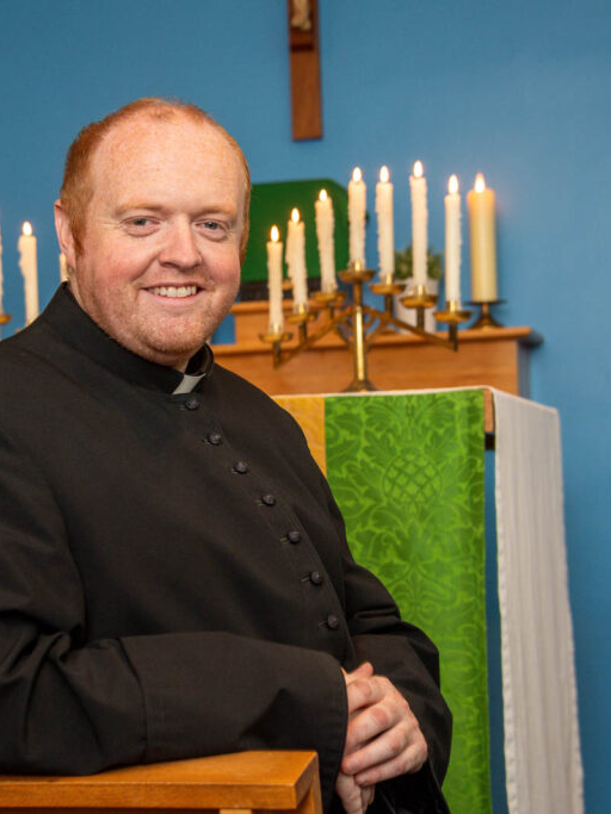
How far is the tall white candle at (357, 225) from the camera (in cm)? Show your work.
Endpoints: (356, 166), (358, 271)
Physical span: about 20.4 cm
Span in the image = sqrt((358 - 356)^2 + (271 - 166)^2) = 105 px
Focal length: about 1320 px
Distance = focal length * physical span / span in the image = 1320 * 20.4 / 105 = 256.5 cm
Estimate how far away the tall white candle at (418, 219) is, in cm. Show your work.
Endpoints: (418, 160), (419, 295)
Physical span: about 26.1 cm
Span in the image = sqrt((419 - 418)^2 + (295 - 160)^2) = 135 px
Distance = focal length * physical span / span in the image = 1320 * 26.1 / 135 = 255.2 cm
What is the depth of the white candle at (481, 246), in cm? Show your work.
Endpoints: (480, 173), (484, 303)
Physical span: about 33.5 cm
Span in the image = sqrt((484 - 480)^2 + (303 - 173)^2) = 130 px
Distance = focal length * physical span / span in the image = 1320 * 33.5 / 130 = 340.2 cm
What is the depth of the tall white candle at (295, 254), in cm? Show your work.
Endpoints: (293, 208), (298, 315)
Physical span: about 21.7 cm
Span in the image = sqrt((298 - 293)^2 + (315 - 208)^2) = 107 px
Distance = focal length * physical span / span in the image = 1320 * 21.7 / 107 = 267.7 cm
